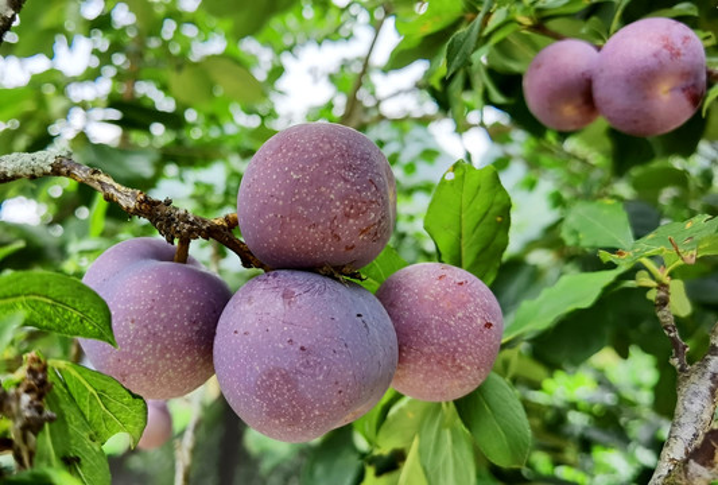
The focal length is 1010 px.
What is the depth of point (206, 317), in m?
0.286
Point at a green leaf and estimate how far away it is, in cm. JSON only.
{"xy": [470, 220], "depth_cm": 33.8}
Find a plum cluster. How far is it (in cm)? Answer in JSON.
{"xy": [295, 309], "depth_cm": 26.6}
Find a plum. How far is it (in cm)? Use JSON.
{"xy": [303, 353], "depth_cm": 26.3}
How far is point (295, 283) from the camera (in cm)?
27.2
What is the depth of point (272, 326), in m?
0.265
